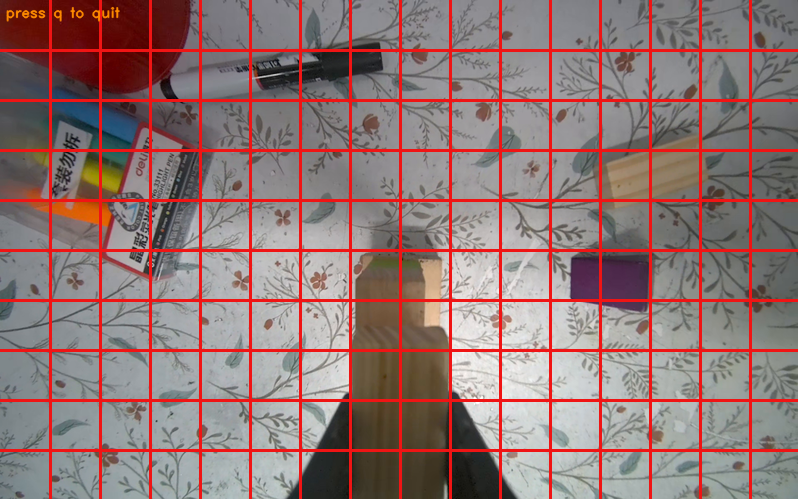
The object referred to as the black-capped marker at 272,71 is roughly 0.145 metres long.
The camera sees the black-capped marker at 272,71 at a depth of 0.179 metres.
